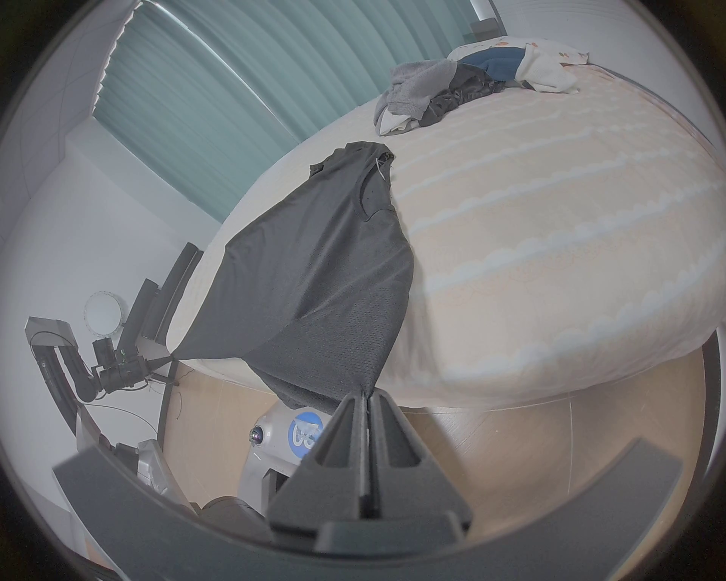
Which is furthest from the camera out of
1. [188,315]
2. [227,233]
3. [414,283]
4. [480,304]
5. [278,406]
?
[227,233]

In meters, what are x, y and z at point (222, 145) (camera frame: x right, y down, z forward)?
(-1.359, -1.410, 1.379)

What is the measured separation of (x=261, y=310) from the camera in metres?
0.27

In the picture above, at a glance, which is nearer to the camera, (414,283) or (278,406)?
(414,283)

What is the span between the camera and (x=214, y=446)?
80.8cm

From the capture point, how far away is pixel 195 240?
6.305 ft

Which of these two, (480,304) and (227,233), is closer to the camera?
(480,304)

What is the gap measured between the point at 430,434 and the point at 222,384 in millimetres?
1293

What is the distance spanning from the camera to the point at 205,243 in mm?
2038

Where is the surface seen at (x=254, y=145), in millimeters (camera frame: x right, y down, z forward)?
(-1006, -1355, 1427)

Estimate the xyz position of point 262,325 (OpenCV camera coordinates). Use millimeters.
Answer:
(-139, 50, 252)

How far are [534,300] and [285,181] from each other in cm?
79.1

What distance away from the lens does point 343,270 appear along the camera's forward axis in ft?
0.70

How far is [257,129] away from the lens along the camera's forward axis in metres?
1.30

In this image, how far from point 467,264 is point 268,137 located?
205.0cm

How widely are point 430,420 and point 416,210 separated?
511 mm

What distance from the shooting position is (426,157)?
26.2 centimetres

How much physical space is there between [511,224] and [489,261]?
46 millimetres

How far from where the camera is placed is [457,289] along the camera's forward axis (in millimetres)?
146

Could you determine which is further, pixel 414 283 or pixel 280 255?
pixel 280 255

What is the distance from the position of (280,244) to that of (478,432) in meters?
0.62

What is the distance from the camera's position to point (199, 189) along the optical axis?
5.775 ft

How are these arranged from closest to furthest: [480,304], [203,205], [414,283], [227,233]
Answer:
[480,304]
[414,283]
[227,233]
[203,205]
